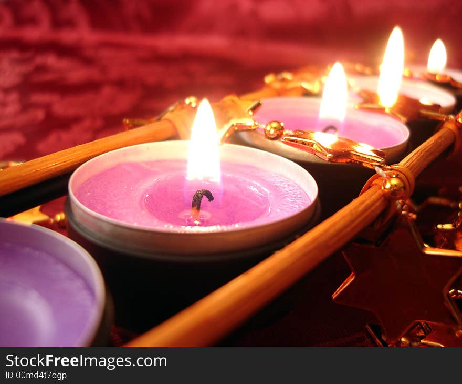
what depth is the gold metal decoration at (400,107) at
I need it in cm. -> 17.1 centimetres
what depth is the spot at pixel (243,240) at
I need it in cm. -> 10.6 centimetres
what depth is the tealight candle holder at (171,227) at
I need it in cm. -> 10.8 centimetres
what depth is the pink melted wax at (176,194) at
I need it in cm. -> 12.8 centimetres
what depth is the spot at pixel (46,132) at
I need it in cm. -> 20.3 centimetres
